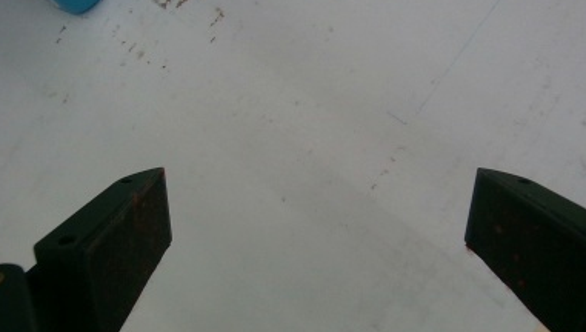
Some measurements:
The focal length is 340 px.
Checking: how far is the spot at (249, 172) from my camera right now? Along the camera's viewing axis, the spot at (249, 172) is 10.3 inches out.
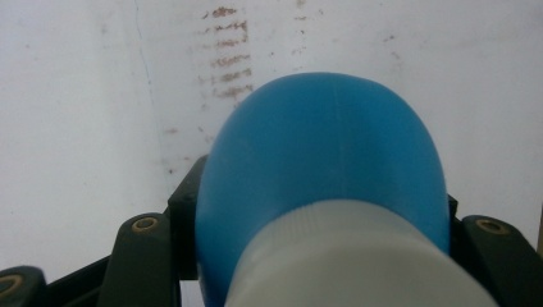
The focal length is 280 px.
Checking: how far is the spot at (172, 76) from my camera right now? Along the camera's viewing axis, the spot at (172, 76) is 8.3 inches out.
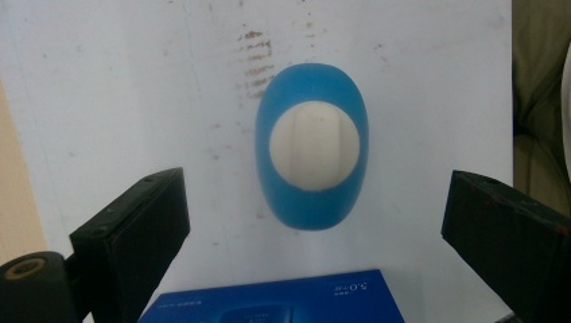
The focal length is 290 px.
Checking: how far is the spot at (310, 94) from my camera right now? Along the camera's viewing axis, the spot at (310, 94) is 4.6 inches out.
